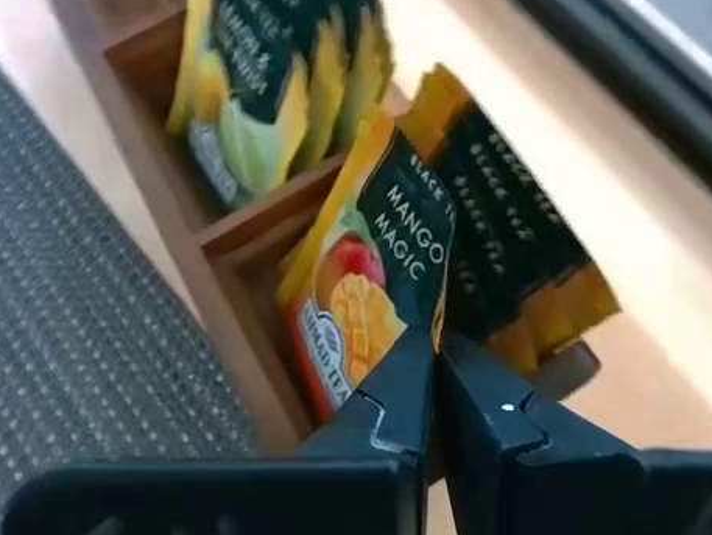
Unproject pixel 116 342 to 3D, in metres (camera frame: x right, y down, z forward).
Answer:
(-0.085, 0.027, 0.188)

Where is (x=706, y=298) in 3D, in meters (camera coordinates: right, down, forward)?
(0.119, 0.011, 0.163)

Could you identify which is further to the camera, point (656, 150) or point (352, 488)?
point (656, 150)

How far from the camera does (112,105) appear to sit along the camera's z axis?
0.171 m

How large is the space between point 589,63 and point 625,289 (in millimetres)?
90

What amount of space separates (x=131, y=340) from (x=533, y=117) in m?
0.170

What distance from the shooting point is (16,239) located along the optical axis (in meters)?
0.206

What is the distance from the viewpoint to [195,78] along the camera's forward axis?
0.545ft

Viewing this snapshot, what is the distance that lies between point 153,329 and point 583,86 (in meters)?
0.186

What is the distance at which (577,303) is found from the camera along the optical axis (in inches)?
3.96

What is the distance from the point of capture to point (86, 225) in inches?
8.01

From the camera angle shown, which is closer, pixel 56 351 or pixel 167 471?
pixel 167 471

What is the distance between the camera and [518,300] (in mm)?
104

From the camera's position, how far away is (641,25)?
0.588 ft

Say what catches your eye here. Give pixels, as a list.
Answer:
- glossy yellow Mango Magic packet (371, 278)

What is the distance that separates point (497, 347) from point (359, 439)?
0.177 ft

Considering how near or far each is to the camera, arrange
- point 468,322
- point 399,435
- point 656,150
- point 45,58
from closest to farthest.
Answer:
1. point 399,435
2. point 468,322
3. point 656,150
4. point 45,58

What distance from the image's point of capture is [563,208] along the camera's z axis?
7.04 inches
